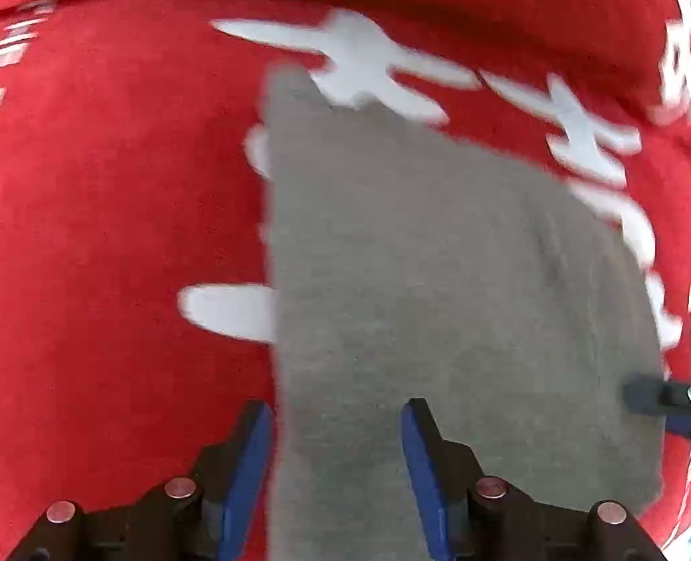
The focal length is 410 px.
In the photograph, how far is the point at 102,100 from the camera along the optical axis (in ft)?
0.53

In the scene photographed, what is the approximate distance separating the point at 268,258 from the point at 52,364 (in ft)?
0.33

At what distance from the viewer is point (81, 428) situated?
4.96 inches

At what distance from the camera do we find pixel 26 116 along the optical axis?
149 mm

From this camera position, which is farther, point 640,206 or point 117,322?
point 640,206

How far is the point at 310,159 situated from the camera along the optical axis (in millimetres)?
168

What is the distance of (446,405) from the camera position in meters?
0.15

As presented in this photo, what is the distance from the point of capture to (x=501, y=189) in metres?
0.20

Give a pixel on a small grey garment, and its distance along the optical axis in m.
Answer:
(438, 316), 0.163 m

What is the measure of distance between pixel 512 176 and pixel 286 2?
0.562 feet

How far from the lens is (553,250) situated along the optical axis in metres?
0.20

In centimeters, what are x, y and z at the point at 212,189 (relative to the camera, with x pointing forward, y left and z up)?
(16.7, 5.7, 4.0)

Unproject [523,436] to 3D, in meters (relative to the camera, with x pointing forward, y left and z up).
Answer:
(0.159, -0.079, -0.067)

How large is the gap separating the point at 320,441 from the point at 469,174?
0.470ft

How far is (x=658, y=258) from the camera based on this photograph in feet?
0.83

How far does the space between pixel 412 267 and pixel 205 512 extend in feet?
0.40

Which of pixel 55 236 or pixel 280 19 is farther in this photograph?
pixel 280 19
